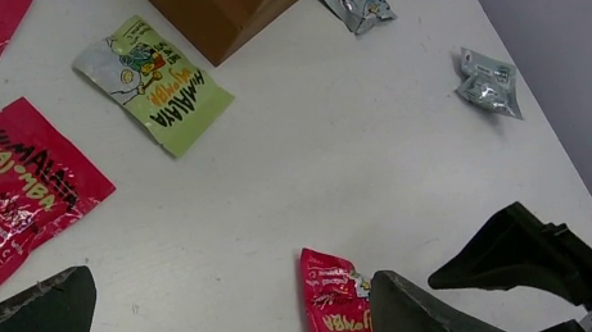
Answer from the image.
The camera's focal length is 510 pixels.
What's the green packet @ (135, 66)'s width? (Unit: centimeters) ~10.4cm
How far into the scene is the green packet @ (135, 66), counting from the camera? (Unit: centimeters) ~38.9cm
